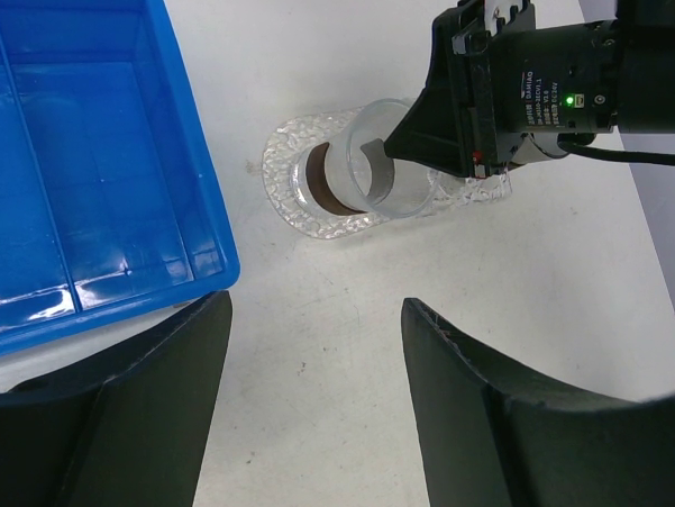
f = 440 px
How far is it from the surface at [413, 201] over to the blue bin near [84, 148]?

24.1 centimeters

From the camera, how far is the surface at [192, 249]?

31.9 centimeters

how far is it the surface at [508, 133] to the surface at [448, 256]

22.2 centimeters

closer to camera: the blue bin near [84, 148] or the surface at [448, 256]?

the blue bin near [84, 148]

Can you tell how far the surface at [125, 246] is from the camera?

31.5 centimeters

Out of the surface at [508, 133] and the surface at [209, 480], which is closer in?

the surface at [508, 133]

